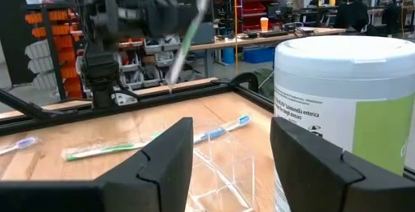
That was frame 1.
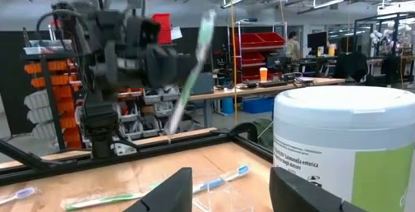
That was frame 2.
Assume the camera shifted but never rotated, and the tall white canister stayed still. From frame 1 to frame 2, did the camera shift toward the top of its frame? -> yes
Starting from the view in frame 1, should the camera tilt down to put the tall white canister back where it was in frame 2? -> no
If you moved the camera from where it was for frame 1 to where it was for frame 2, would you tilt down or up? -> up
